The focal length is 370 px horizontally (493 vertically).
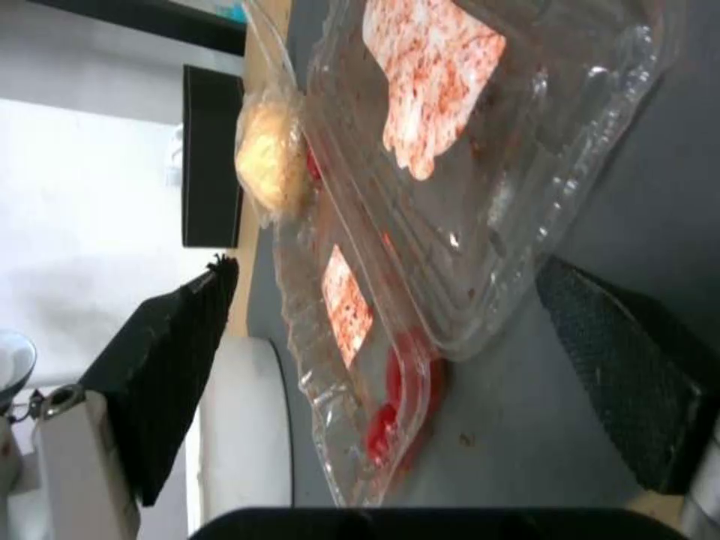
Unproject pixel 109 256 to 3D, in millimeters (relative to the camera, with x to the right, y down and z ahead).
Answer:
(-521, -20, 749)

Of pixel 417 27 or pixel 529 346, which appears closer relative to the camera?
pixel 529 346

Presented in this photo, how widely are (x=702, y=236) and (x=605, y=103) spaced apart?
3.8 centimetres

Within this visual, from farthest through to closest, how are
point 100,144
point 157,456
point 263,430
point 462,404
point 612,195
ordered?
point 100,144 > point 263,430 > point 462,404 > point 612,195 > point 157,456

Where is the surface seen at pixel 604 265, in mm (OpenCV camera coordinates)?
(73, -1, 108)

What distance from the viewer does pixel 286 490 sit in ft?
1.19

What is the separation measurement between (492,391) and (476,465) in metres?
0.03

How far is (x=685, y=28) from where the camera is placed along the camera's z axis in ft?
0.30

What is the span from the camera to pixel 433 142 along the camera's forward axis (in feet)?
0.51

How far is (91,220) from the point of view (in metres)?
0.70

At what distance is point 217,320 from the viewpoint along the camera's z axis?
11.0cm

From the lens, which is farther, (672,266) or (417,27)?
(417,27)

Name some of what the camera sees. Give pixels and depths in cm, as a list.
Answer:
- tray (451, 226): 16.5 cm

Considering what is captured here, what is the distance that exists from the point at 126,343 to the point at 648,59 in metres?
0.14

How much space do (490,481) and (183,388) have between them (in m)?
0.12

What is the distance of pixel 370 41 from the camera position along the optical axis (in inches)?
8.45

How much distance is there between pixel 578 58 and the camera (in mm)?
114

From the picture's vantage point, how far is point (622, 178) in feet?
0.34
